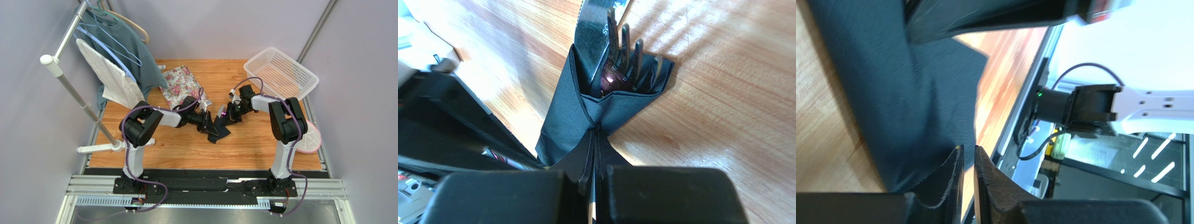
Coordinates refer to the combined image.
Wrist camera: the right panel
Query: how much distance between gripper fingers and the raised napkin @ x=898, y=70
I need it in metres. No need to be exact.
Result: about 0.06 metres
